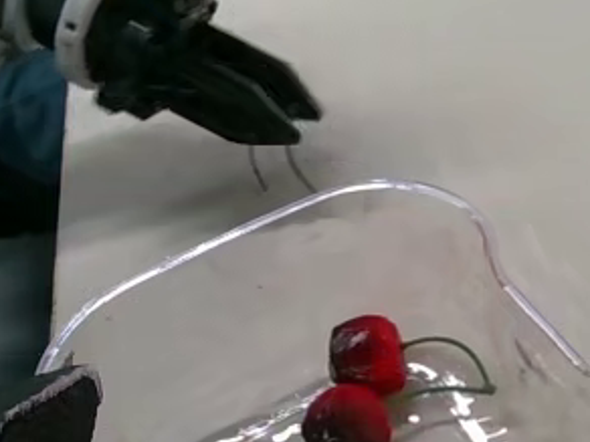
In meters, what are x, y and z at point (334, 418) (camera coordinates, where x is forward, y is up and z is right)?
(0.265, -0.068, 0.013)

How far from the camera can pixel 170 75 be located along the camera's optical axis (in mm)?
367

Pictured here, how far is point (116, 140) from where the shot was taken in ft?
1.49

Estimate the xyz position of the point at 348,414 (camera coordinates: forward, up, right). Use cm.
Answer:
(26.5, -6.6, 1.8)

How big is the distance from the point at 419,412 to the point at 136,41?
0.21 m

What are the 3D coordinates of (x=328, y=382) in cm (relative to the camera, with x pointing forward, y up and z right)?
(30.4, -6.3, 1.3)

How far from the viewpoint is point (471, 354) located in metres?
0.29

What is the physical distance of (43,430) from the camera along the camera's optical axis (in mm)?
80

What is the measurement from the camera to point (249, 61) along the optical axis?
0.38 metres

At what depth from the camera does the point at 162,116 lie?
1.508 ft

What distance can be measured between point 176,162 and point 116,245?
6.0 centimetres

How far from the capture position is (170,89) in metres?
0.37

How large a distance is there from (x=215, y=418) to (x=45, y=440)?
23.3 cm

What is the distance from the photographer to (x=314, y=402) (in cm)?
27.5

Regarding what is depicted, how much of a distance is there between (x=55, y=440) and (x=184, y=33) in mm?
298

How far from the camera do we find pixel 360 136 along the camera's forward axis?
40.5 centimetres

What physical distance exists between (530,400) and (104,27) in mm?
244
